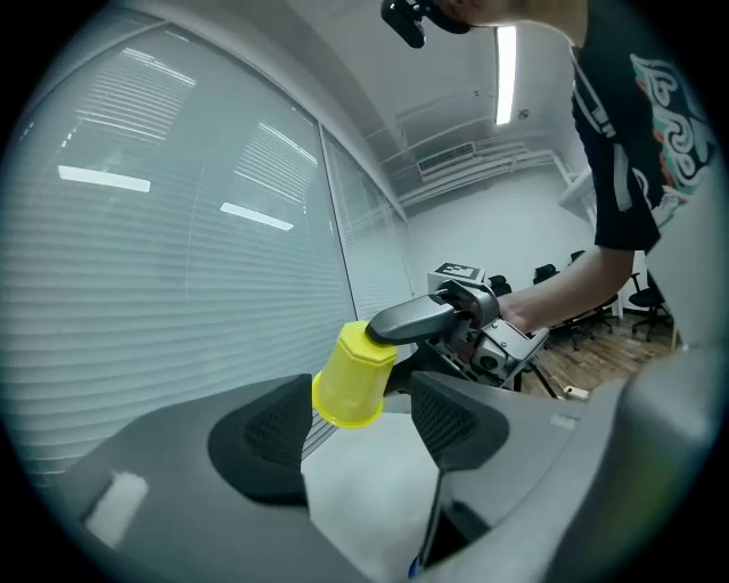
point <296, 410> compared to point <409, 288>, nearer: Point <296, 410>.
point <275, 177> distance from viewpoint: 48 centimetres.
point <401, 212> depth (from camera): 248 centimetres.
depth at point <488, 213>: 228 centimetres.
